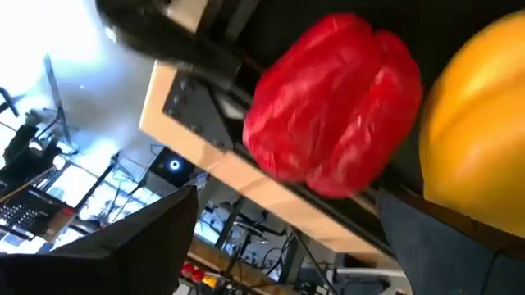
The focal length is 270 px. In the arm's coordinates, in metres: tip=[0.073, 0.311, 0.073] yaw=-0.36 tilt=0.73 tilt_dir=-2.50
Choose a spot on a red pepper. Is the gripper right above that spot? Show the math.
Red pepper: pixel (335, 105)
Going straight down, the gripper lands at: (299, 175)
Gap right in the picture ≈ 0.004 m
Gap up in the picture ≈ 0.028 m
Picture right, in the arm's axes = (cos(yaw), sin(yaw)) = (cos(-0.36), sin(-0.36)) = (0.936, -0.352)
Picture up, in the arm's axes = (-sin(yaw), cos(yaw)) = (0.352, 0.936)
Move = gap right · picture right + gap up · picture up = 0.004 · (0.936, -0.352) + 0.028 · (0.352, 0.936) = (0.014, 0.025) m
Target = tip + move = (0.073, 0.311) + (0.014, 0.025) = (0.087, 0.336) m
Length of the move = √(0.014² + 0.025²) = 0.029 m
Lined up (within 0.02 m)? 0.029 ≥ 0.02, so no
